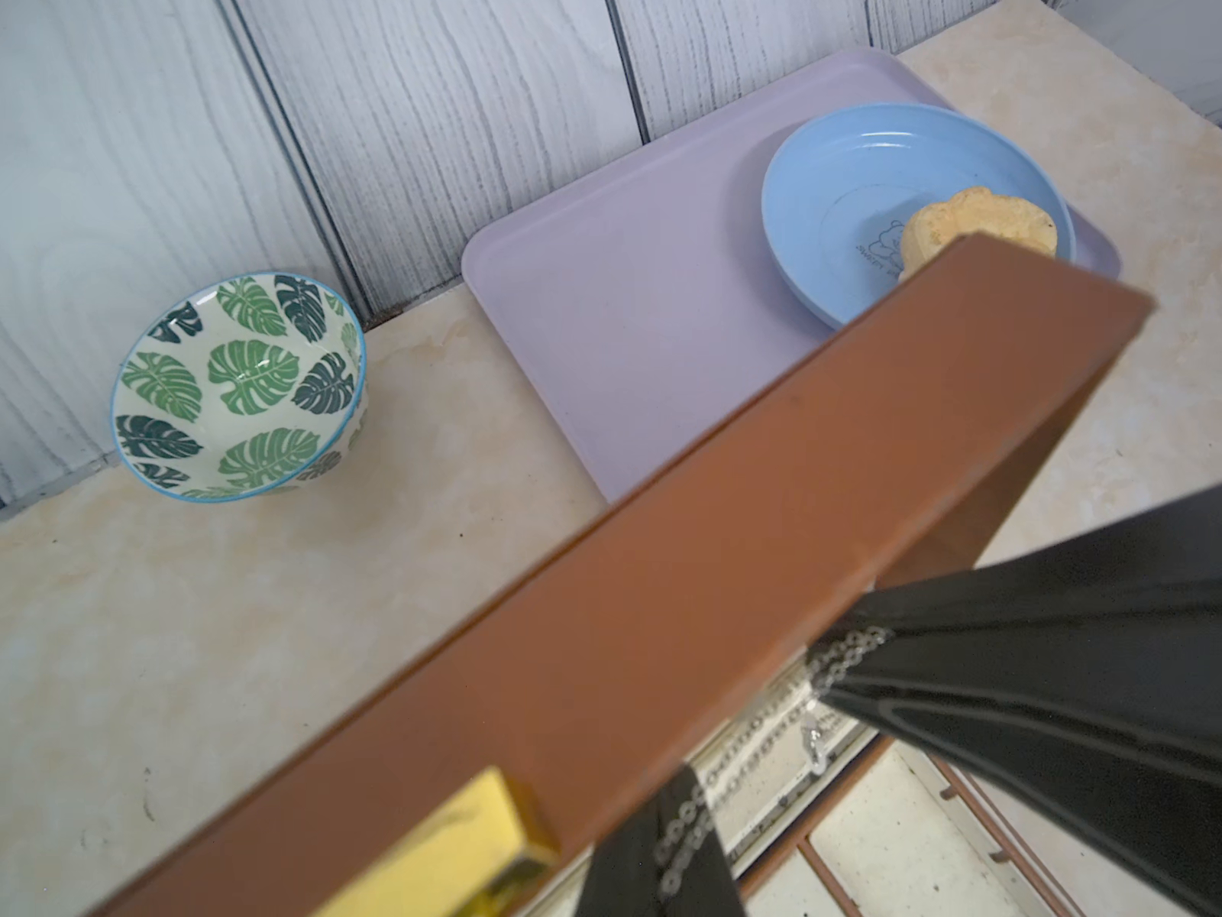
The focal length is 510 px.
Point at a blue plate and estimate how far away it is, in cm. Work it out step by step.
Pixel: (864, 163)
Endpoints: (767, 239), (1033, 161)
Apparent span = sqrt((1033 - 767)^2 + (239 - 161)^2) = 277 px
Actual span ≈ 18.6 cm
Depth = focal length * actual span / apparent span = 510 * 18.6 / 277 = 34.2 cm
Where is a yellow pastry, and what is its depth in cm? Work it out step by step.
Pixel: (977, 212)
Endpoints: (902, 239), (1049, 215)
Apparent span = sqrt((1049 - 902)^2 + (239 - 215)^2) = 149 px
Actual span ≈ 8.9 cm
Depth = focal length * actual span / apparent span = 510 * 8.9 / 149 = 30.5 cm
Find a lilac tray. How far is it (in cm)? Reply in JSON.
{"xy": [646, 313], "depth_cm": 33.4}
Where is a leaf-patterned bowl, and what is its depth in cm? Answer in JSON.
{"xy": [238, 403], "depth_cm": 29.4}
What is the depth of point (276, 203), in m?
0.269
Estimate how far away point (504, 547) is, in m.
0.281
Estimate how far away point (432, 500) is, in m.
0.290
